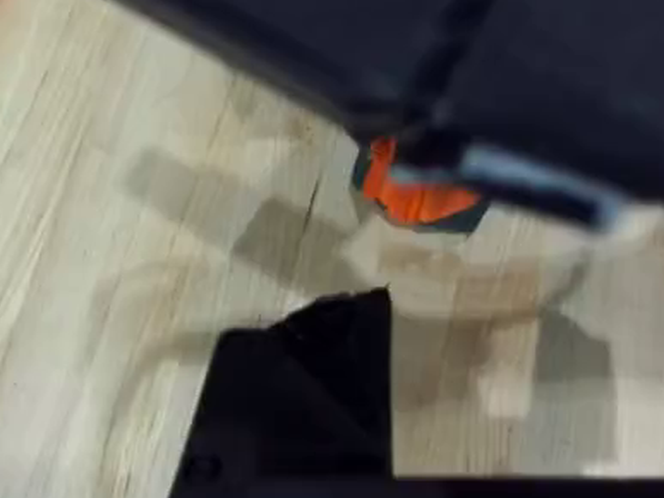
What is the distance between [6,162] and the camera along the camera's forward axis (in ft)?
1.226

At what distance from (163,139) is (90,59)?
0.068 metres

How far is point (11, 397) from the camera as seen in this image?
0.342 meters

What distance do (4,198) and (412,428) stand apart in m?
0.259

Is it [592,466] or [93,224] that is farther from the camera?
[93,224]

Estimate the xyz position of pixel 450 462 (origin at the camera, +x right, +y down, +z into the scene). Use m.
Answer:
(0.063, 0.113, 0.324)

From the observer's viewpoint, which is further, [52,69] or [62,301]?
[52,69]

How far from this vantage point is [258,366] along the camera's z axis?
153mm

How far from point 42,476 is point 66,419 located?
0.029 meters

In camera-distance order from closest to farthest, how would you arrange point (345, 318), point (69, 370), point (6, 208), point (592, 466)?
1. point (345, 318)
2. point (592, 466)
3. point (69, 370)
4. point (6, 208)

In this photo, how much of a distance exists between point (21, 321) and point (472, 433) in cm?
24.9

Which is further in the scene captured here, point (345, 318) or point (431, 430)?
point (431, 430)

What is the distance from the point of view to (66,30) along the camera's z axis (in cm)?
39.3

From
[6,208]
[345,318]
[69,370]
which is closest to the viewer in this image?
[345,318]

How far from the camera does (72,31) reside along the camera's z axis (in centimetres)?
39.2

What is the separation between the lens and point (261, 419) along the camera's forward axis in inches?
5.45

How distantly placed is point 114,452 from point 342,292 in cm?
14.3

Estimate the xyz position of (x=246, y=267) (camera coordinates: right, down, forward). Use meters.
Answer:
(-0.047, 0.010, 0.354)

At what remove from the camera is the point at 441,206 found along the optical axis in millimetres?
307

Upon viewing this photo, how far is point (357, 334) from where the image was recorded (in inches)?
6.89

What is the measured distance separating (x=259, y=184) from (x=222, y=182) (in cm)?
2.1

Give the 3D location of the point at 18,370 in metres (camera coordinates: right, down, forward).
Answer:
(-0.164, 0.064, 0.345)

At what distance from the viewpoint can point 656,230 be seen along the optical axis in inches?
13.78
